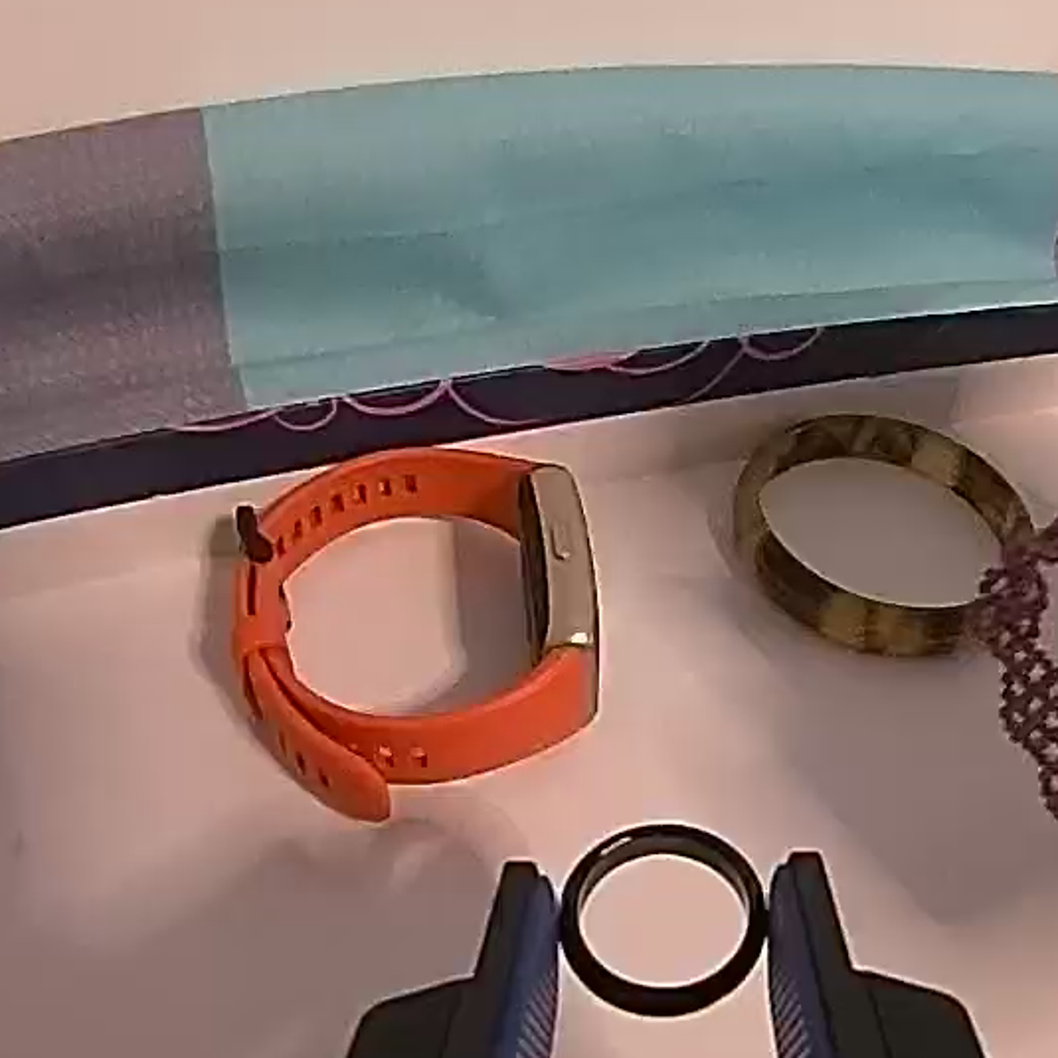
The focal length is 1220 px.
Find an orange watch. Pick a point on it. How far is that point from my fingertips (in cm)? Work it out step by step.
Where the fingertips would meet: at (651, 904), depth ≈ 13.1 cm
Orange watch: at (341, 752), depth ≈ 17.3 cm
Forward = object depth − fingertip depth = 17.3 − 13.1 = 4.2 cm
Right of the fingertips ≈ -4.6 cm
Down from the fingertips ≈ -1.1 cm
Straight-line distance = √(forward² + right² + down²) = √(4.2² + (-4.6)² + (-1.1)²) = 6.3 cm
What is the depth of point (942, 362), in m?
0.260
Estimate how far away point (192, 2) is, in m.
0.241
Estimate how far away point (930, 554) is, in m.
0.242
